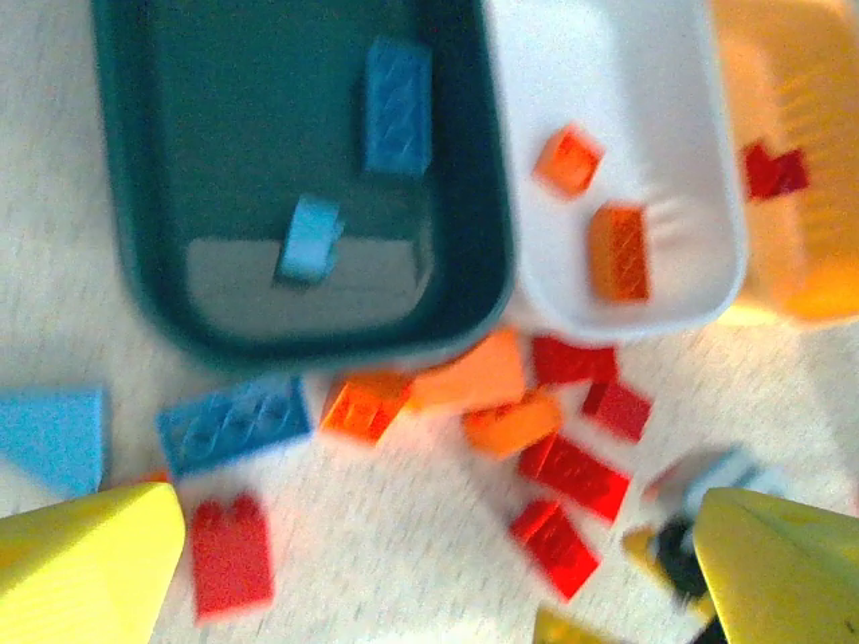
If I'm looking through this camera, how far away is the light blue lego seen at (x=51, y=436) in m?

Roughly 0.199 m from the viewpoint.

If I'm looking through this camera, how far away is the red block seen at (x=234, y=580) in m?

Roughly 0.219 m from the viewpoint.

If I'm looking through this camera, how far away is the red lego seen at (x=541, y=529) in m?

Roughly 0.291 m from the viewpoint.

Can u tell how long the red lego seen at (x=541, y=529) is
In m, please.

Roughly 0.051 m at its longest.

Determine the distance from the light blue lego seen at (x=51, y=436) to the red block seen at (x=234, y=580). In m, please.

Close to 0.093 m.

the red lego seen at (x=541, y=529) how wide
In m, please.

Maybe 0.028 m.

